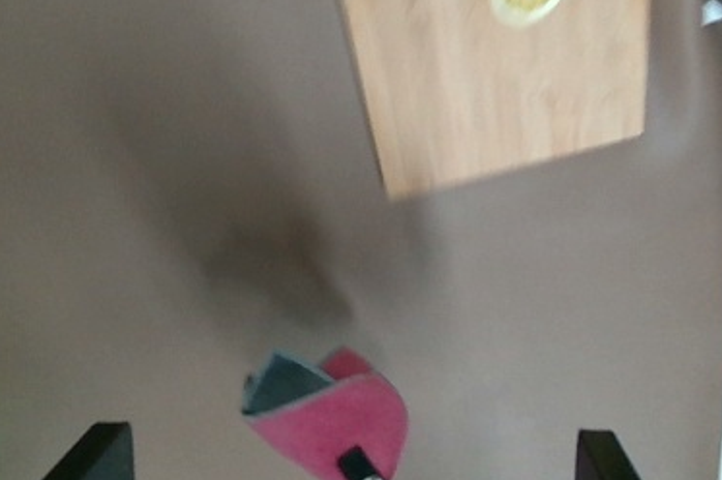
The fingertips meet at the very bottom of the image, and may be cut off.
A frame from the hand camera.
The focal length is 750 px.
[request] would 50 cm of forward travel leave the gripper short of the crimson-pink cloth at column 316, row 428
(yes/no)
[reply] no
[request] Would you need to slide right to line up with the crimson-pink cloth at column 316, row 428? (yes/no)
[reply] no
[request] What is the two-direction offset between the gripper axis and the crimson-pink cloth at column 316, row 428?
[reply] 5.4 cm left and 14.8 cm down
